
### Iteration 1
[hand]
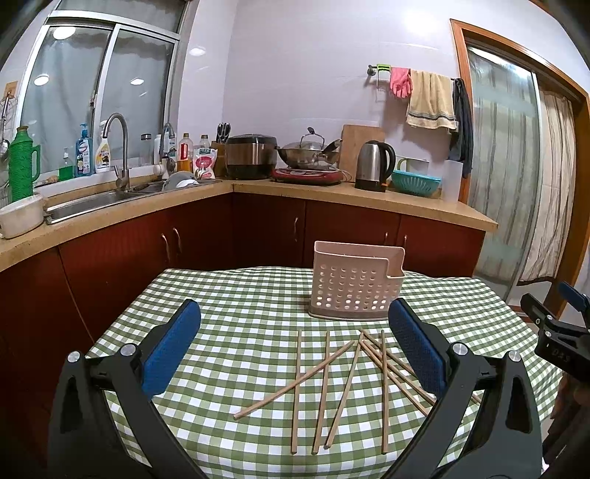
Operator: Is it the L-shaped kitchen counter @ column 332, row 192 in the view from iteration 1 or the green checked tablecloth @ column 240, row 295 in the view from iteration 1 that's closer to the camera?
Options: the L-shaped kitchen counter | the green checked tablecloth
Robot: the green checked tablecloth
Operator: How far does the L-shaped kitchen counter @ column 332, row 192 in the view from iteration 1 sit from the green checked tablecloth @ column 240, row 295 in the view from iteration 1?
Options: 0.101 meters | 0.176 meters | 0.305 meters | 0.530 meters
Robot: 0.530 meters

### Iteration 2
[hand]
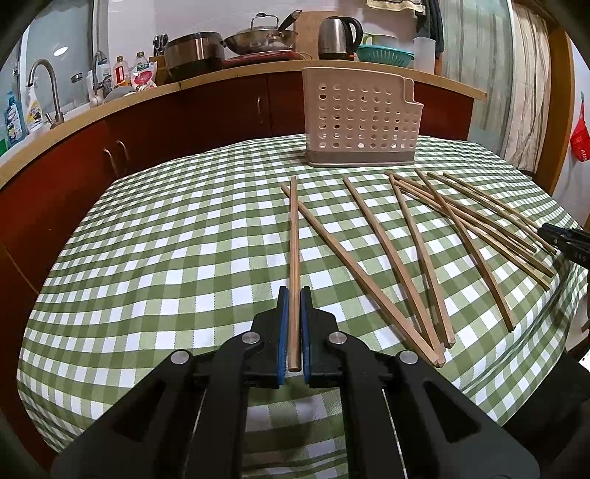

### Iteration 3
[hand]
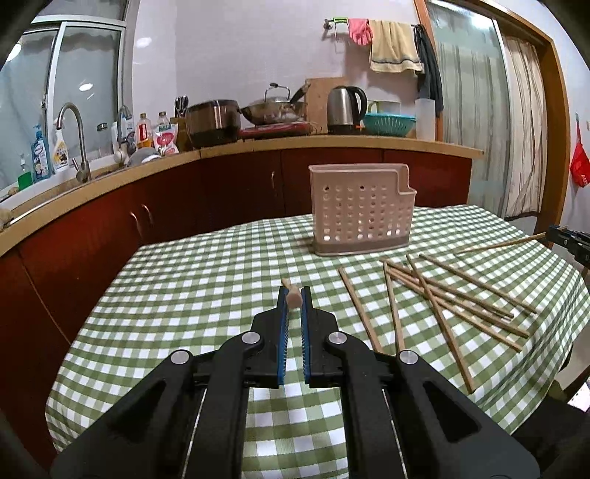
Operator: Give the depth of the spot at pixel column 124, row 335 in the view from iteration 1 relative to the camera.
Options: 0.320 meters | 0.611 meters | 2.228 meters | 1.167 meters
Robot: 0.320 meters
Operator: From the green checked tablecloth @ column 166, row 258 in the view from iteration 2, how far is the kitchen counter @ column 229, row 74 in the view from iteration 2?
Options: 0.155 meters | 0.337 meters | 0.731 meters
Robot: 0.731 meters

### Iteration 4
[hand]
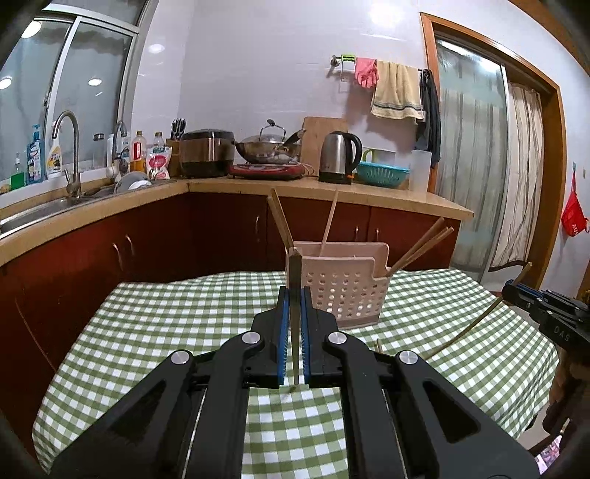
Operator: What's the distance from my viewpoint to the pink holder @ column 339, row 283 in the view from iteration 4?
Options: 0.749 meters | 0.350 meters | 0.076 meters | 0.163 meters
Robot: 0.350 meters
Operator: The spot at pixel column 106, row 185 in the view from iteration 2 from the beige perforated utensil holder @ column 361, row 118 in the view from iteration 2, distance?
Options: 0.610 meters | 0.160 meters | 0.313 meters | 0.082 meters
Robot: 0.610 meters
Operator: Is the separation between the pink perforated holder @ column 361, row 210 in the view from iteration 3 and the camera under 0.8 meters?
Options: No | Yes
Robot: Yes
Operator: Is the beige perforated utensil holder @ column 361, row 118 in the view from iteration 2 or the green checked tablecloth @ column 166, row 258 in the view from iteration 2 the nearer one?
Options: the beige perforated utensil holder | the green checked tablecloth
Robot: the green checked tablecloth
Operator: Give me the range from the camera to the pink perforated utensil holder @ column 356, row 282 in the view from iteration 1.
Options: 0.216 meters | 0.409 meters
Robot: 0.409 meters
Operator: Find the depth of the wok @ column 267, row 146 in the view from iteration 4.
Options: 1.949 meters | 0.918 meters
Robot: 0.918 meters
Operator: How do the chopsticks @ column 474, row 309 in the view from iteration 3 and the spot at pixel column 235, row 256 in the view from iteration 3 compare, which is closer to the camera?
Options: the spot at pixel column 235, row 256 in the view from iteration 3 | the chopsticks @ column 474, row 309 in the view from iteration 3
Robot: the chopsticks @ column 474, row 309 in the view from iteration 3
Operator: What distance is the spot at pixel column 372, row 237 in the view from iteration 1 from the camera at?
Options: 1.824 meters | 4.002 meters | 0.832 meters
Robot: 0.832 meters
